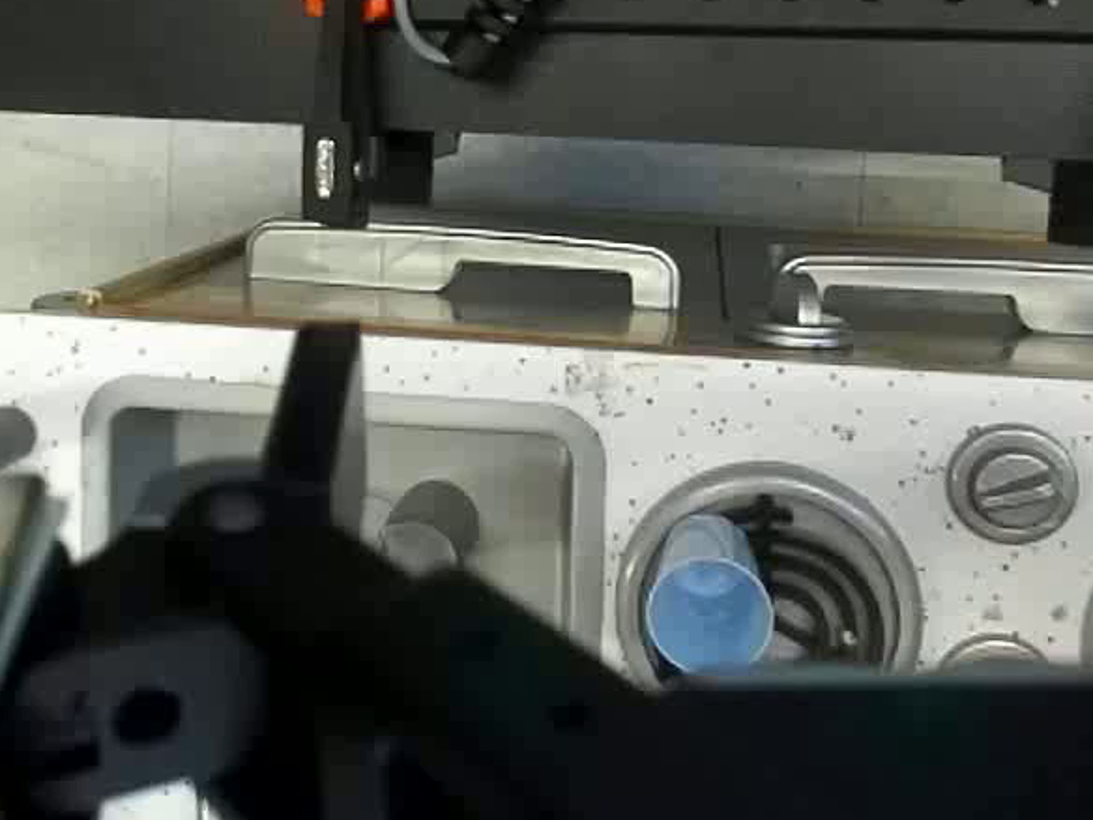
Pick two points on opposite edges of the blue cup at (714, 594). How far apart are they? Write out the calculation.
True size ≈ 4.8 cm
Opposite edges: (648, 594), (768, 594)
Size in the image = 768 - 648 = 120 px
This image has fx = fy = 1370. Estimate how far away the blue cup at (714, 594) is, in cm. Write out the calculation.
Distance from the camera = focal length * true size / size in the image = 1370 * 4.8 / 120 = 54.8 cm
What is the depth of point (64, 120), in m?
1.224
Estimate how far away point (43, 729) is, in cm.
10.7
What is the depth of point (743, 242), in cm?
96.3
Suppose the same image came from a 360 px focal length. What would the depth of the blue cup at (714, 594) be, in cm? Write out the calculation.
Distance from the camera = focal length * true size / size in the image = 360 * 4.8 / 120 = 14.4 cm
